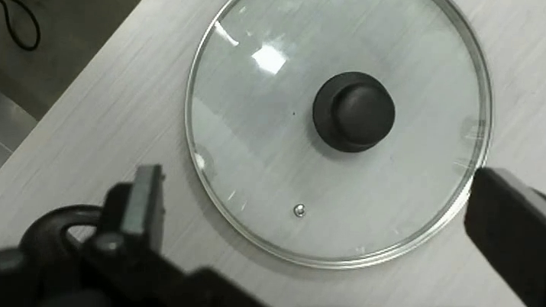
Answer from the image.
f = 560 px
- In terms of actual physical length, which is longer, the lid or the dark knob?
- the lid
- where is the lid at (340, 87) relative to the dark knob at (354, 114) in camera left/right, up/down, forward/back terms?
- 0.007 m to the left, 0.020 m up and 0.012 m forward
